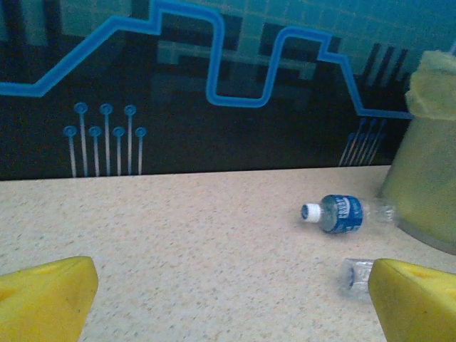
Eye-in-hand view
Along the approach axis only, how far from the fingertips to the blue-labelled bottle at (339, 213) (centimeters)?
about 29.6cm

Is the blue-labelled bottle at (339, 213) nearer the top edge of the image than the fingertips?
yes

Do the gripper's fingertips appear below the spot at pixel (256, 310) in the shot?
no

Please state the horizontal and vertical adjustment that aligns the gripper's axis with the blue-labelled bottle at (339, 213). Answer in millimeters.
170mm to the right; 187mm down

